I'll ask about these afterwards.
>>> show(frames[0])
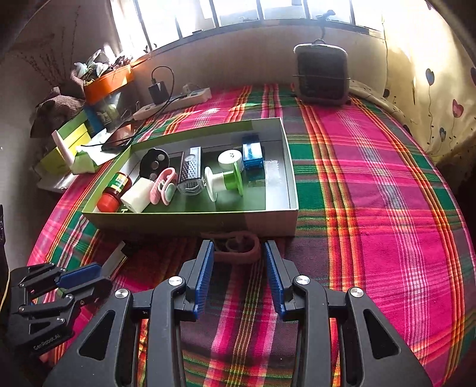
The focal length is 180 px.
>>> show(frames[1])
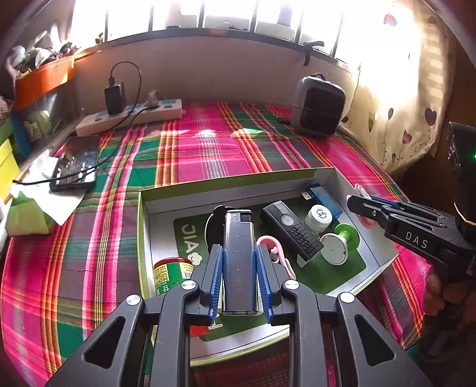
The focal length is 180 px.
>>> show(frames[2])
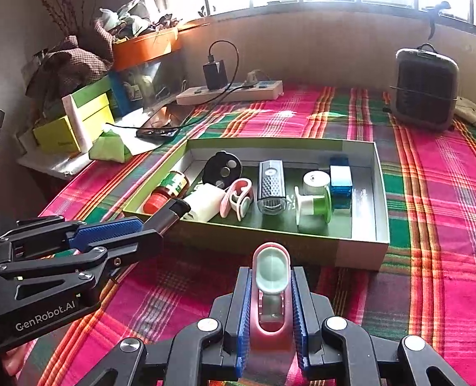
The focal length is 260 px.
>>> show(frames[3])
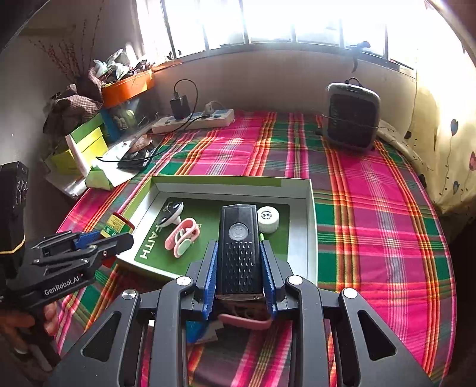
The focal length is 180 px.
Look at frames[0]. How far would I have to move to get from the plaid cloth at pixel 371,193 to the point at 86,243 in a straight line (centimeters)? 34.7
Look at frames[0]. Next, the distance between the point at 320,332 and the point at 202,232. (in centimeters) 11.9
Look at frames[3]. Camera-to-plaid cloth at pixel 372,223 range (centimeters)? 19.4
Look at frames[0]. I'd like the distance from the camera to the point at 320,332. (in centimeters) 4.6
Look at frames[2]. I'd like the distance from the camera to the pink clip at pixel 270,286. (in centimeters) 9.9
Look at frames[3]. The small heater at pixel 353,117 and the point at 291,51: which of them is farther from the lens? point at 291,51
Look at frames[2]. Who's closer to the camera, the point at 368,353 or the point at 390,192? point at 368,353
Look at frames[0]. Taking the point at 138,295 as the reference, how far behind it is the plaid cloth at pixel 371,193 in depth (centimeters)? 8.6
